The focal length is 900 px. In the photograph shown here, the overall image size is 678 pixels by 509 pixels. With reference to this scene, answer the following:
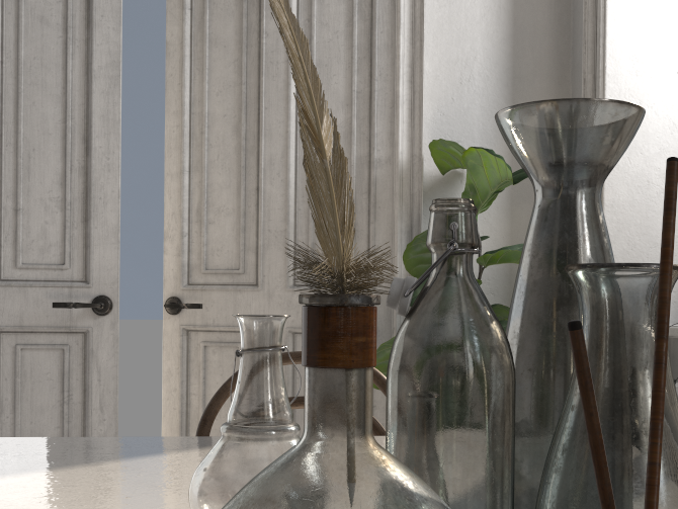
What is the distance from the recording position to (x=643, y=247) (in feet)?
10.8

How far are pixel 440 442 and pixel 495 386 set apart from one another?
0.16ft

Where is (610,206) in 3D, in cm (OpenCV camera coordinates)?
(100, -17, 328)

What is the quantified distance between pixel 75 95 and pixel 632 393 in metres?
3.38

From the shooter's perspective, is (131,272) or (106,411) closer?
(106,411)

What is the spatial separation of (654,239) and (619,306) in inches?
118

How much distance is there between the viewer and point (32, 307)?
3483mm

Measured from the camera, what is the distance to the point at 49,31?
3.56m

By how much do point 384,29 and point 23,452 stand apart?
2.68 m

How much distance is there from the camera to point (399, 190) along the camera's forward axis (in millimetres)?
3581

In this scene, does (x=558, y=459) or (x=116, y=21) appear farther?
(x=116, y=21)

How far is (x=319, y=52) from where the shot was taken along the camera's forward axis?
3.76m

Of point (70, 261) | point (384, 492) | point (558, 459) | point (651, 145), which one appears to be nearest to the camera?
point (384, 492)

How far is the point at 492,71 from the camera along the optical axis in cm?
365

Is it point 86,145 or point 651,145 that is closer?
point 651,145

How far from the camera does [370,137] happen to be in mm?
3670

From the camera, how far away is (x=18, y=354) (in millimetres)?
3480

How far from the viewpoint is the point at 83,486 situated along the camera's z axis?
43.6 inches

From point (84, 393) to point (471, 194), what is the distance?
5.48 feet

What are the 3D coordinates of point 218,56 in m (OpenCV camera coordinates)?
(-0.52, -0.84, 3.91)

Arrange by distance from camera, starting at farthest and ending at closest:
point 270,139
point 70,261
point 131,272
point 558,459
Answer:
point 131,272 → point 270,139 → point 70,261 → point 558,459

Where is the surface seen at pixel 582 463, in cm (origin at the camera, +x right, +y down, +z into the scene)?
(13, 11, 46)

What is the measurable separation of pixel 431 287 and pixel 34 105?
10.7 ft
